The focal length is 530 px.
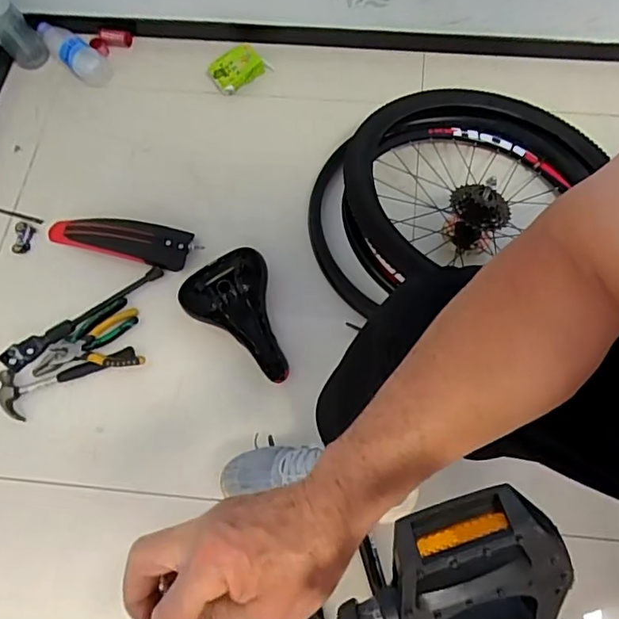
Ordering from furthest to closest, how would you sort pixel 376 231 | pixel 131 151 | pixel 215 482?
pixel 131 151, pixel 215 482, pixel 376 231

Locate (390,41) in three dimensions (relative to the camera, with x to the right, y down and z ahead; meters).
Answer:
(0.173, -0.575, 1.082)

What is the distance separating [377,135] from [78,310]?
2.070 feet

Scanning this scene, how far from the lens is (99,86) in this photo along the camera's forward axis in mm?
1089

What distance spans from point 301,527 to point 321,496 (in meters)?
0.02

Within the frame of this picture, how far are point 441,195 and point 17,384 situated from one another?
0.80 metres

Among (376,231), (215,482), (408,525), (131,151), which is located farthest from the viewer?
(131,151)

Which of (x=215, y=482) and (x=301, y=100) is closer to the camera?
(x=215, y=482)

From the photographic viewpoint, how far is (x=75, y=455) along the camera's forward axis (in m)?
0.93

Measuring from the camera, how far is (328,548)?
1.084 feet

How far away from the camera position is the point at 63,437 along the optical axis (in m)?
0.94

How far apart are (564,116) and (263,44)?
65.0 centimetres

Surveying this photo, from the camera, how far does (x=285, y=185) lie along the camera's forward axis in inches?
46.01

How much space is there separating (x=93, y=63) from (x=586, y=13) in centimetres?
98.2

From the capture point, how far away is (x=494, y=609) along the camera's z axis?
0.888 feet

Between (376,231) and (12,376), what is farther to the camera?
(12,376)

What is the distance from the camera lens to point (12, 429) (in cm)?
95.4

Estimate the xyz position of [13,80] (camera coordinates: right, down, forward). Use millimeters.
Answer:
(-597, -468, 1103)

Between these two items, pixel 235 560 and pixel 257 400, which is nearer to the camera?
pixel 235 560

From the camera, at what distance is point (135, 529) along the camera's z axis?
0.89 meters

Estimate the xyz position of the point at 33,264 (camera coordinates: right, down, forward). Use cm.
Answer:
(-50.2, -8.7, 102.5)

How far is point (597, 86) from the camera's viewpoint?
0.99 meters

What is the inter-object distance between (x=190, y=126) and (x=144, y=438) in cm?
61.1
